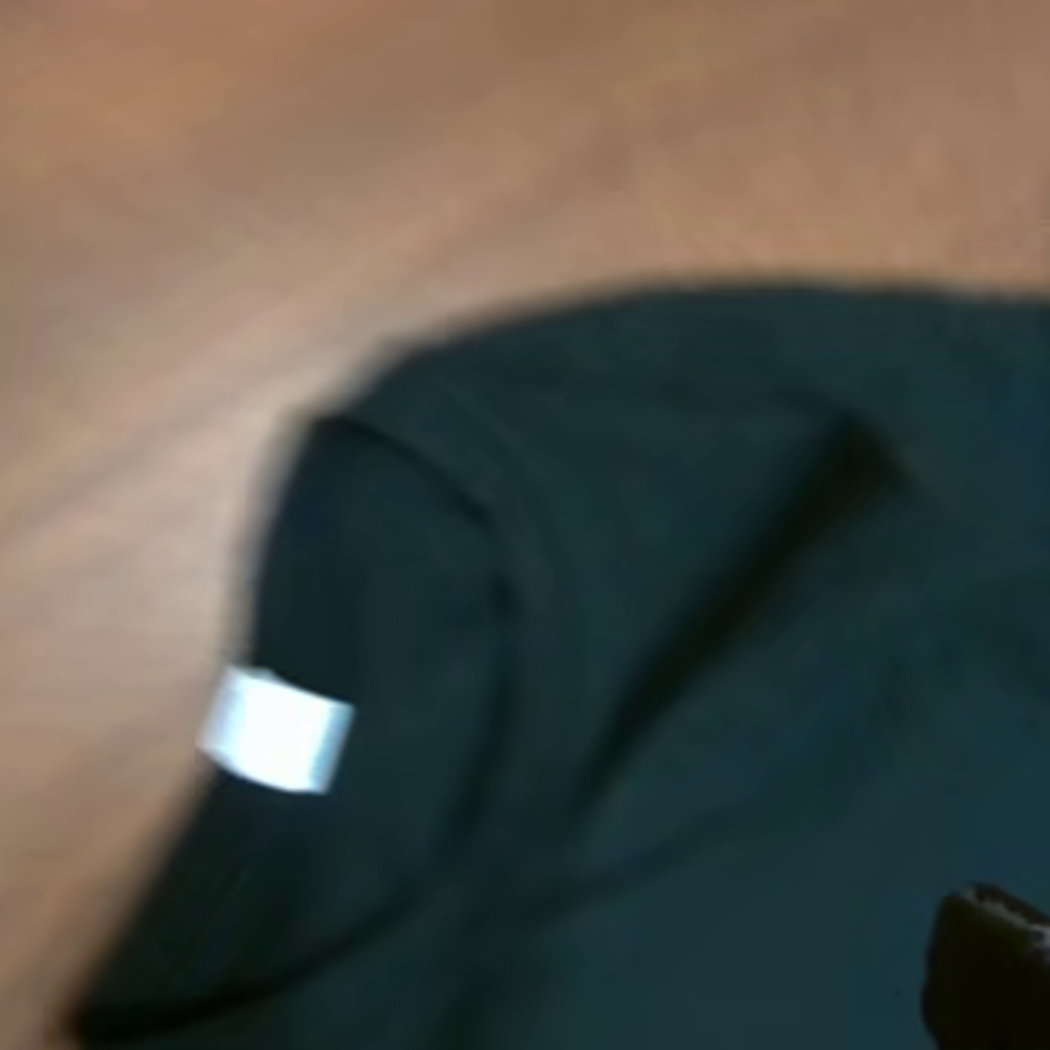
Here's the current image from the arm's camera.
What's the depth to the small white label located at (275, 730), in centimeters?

30 cm

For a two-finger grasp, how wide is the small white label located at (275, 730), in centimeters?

4 cm

